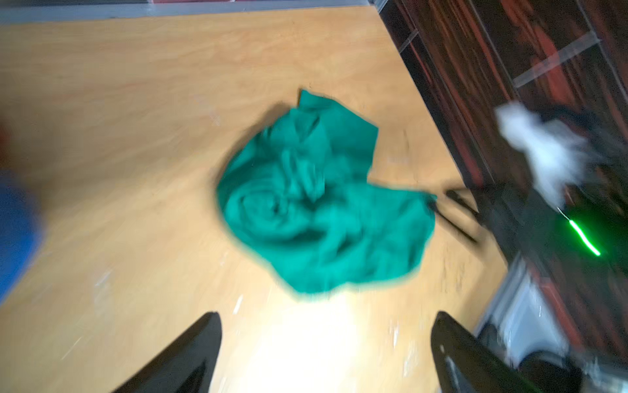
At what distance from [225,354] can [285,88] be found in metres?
0.381

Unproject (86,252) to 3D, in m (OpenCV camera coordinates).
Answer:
(-0.246, 0.055, 0.232)

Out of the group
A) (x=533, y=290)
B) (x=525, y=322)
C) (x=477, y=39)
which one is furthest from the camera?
(x=533, y=290)

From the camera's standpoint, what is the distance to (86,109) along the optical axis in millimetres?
259

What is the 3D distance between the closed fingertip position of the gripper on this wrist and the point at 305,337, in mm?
258

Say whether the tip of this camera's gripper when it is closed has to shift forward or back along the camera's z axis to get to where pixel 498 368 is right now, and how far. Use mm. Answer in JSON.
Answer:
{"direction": "back", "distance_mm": 28}

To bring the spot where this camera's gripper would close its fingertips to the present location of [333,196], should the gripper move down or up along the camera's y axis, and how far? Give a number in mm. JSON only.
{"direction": "up", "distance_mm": 51}

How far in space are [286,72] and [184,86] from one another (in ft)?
0.559

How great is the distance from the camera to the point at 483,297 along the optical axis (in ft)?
1.633

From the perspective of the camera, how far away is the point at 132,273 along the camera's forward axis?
24.5 cm

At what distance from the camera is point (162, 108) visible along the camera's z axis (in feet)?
0.971

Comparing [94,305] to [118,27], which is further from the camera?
[118,27]

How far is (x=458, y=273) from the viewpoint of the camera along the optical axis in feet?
1.571

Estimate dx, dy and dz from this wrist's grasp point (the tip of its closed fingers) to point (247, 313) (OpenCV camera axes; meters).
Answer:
(-0.092, 0.092, 0.193)

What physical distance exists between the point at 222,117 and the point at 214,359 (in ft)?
1.019

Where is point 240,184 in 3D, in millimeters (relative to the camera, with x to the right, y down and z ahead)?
(-99, -15, 281)

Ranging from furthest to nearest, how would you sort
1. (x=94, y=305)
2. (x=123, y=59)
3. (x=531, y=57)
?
1. (x=531, y=57)
2. (x=123, y=59)
3. (x=94, y=305)

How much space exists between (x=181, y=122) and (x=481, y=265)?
2.176 feet

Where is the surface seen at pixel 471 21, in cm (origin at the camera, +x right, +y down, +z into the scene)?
(32.6, -35.0, 46.8)

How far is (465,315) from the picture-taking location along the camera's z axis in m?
0.460

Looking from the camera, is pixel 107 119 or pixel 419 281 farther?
pixel 419 281

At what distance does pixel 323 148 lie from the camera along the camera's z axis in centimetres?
36.0

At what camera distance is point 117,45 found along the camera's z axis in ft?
0.949

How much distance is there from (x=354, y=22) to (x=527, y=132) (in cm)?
45.5

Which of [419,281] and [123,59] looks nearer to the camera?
[123,59]

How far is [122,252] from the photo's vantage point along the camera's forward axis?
245 millimetres

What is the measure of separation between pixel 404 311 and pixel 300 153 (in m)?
0.320
